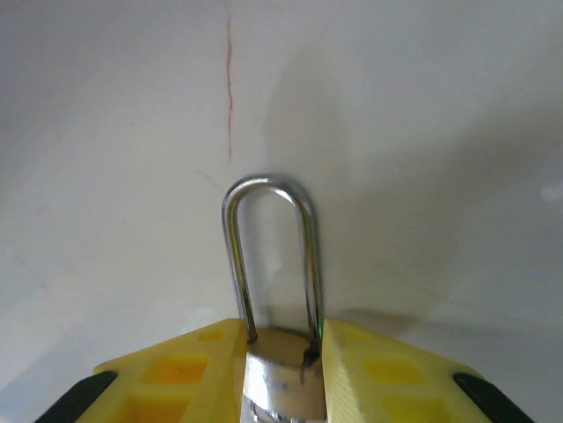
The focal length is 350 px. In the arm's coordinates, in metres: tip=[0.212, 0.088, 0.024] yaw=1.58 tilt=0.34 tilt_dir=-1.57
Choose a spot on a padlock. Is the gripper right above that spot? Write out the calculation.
Padlock: pixel (284, 387)
Spot straight below the gripper: (299, 302)
Gap right in the picture: about 0.000 m
Gap up in the picture: about -0.021 m
Picture right, in the arm's axes = (cos(yaw), sin(yaw)) = (cos(1.58), sin(1.58)) = (-0.009, 1.000)
Picture up, in the arm's axes = (-sin(yaw), cos(yaw)) = (-1.000, -0.009)
Move = gap right * picture right + gap up * picture up = 0.000 * (-0.009, 1.000) + (-0.021) * (-1.000, -0.009) = (0.021, 0.000) m
Goal = tip + move = (0.212, 0.088) + (0.021, 0.000) = (0.233, 0.088) m
Distance to move = sqrt(0.021^2 + 0.000^2) = 0.021 m
Lined up (within 0.02 m)? 0.021 >= 0.02, so no
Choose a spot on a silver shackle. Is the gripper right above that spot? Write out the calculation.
Silver shackle: pixel (284, 187)
Spot straight below the gripper: (299, 302)
Gap right in the picture: about -0.005 m
Gap up in the picture: about 0.038 m
Picture right, in the arm's axes = (cos(yaw), sin(yaw)) = (cos(1.58), sin(1.58)) = (-0.009, 1.000)
Picture up, in the arm's axes = (-sin(yaw), cos(yaw)) = (-1.000, -0.009)
Move = gap right * picture right + gap up * picture up = -0.005 * (-0.009, 1.000) + 0.038 * (-1.000, -0.009) = (-0.038, -0.005) m
Goal = tip + move = (0.212, 0.088) + (-0.038, -0.005) = (0.174, 0.083) m
Distance to move = sqrt((-0.038)^2 + (-0.005)^2) = 0.038 m
Lined up (within 0.02 m)? 0.038 >= 0.02, so no
